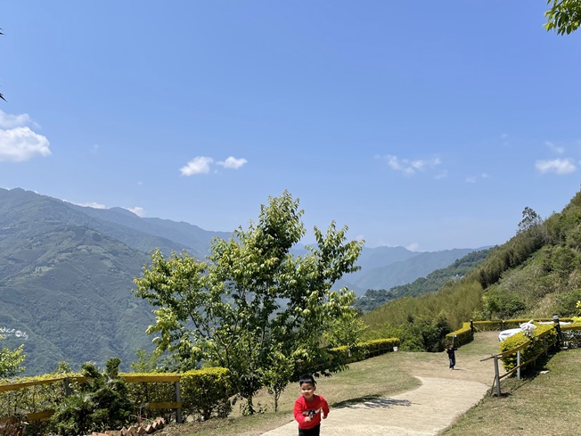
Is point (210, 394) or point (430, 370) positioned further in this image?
point (430, 370)

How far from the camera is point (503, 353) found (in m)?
13.1

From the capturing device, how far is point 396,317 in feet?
183

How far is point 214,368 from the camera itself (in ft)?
37.6

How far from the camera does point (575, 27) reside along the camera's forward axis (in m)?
5.87

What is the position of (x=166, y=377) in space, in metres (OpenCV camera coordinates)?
(-3.01, 3.87, 10.08)

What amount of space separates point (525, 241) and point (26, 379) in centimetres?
7955

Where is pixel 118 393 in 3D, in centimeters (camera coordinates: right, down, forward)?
(-377, 386, 913)

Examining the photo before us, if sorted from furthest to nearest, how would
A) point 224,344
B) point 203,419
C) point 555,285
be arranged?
point 555,285 → point 224,344 → point 203,419

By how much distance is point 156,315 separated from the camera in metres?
12.4

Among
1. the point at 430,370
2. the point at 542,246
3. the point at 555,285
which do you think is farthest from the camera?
the point at 542,246

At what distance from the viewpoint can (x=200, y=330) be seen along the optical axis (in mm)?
13547

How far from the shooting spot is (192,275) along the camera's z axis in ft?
43.0

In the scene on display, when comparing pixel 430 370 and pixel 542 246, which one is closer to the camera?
pixel 430 370

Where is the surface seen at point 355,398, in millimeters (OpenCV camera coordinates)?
(2232, 6237, 14367)

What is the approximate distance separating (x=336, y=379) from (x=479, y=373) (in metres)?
7.12

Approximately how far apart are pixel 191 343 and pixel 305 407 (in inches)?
301

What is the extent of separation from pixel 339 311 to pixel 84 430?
25.1 feet

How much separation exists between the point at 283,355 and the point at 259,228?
4217 millimetres

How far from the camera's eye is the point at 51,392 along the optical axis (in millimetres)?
9177

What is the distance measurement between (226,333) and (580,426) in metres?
9.46

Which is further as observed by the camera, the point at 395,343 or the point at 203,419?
the point at 395,343

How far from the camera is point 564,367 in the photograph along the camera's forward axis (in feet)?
49.9
